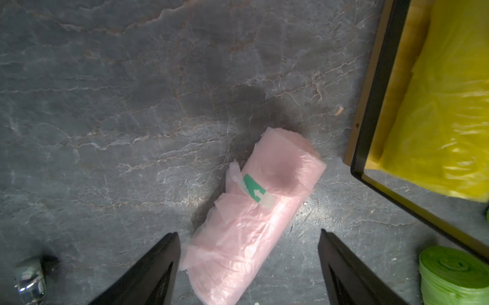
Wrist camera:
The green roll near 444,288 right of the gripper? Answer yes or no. yes
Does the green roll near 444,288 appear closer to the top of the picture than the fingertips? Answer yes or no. no
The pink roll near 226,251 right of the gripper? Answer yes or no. no
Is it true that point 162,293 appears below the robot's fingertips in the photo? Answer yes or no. yes
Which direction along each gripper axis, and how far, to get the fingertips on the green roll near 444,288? right 0.21 metres, down 0.12 metres, forward 0.03 metres
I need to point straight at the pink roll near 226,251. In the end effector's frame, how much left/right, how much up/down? left 0.01 metres, down 0.03 metres
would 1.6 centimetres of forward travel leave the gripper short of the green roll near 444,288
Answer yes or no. yes
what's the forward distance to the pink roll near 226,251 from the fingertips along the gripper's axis roughly 0.02 metres
